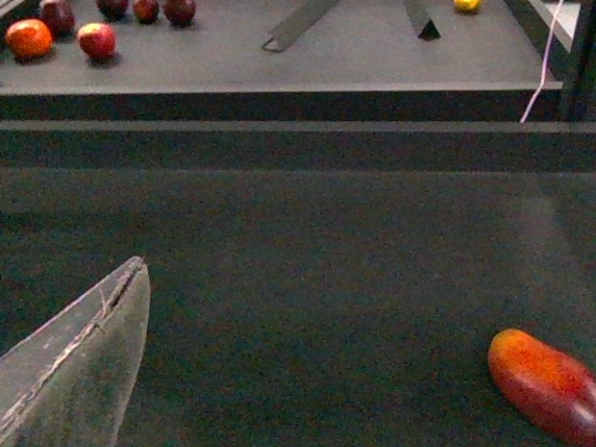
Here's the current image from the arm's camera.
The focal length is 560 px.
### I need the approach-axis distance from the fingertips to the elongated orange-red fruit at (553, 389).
The forward distance from the fingertips along the gripper's axis to the elongated orange-red fruit at (553, 389) is 0.232 m.

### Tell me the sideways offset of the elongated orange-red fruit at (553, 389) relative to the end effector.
Lining my fingers up with the elongated orange-red fruit at (553, 389) takes a sideways move of 0.176 m right.

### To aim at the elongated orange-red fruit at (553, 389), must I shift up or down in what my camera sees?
In image space, the end effector points at the elongated orange-red fruit at (553, 389) after moving down.

